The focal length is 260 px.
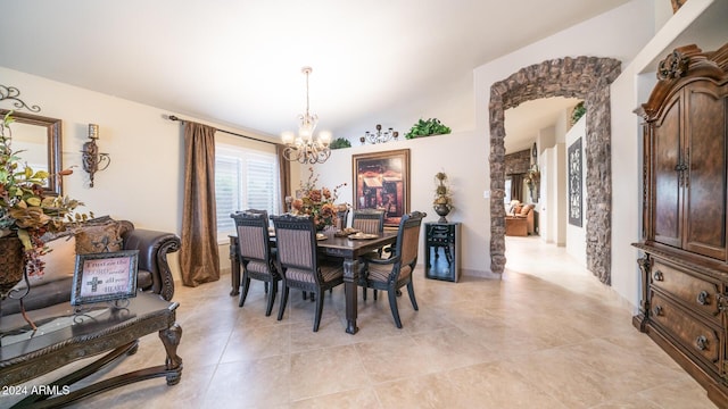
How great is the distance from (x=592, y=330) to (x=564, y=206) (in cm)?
491

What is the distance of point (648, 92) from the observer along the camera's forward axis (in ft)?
8.07

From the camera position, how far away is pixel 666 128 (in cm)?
203

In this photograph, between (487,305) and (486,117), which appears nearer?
(487,305)

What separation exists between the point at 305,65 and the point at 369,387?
11.4ft

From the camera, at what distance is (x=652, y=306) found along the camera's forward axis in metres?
2.19

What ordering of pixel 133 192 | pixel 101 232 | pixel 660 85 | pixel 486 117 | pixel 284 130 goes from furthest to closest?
pixel 284 130
pixel 486 117
pixel 133 192
pixel 101 232
pixel 660 85

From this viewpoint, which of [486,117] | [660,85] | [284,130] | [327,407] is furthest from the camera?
[284,130]

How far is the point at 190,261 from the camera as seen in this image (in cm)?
370

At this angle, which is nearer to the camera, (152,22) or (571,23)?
(152,22)

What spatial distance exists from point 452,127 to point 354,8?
157 inches

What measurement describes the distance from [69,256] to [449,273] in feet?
13.9

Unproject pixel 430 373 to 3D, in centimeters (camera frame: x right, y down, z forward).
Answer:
(45, 115, 178)

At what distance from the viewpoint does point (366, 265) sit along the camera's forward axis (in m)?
2.61

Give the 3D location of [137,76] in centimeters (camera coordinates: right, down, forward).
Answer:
(-255, -144, 293)

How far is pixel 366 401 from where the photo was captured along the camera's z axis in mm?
1542

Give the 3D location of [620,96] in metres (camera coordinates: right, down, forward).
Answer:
(2.82, -1.19, 2.86)

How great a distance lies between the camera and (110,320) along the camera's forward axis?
1478mm

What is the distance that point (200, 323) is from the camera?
2547 mm

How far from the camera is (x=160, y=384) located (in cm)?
170

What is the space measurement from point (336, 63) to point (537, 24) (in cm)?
250

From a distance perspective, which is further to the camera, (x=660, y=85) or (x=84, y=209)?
(x=84, y=209)

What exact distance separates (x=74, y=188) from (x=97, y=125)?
2.44 feet
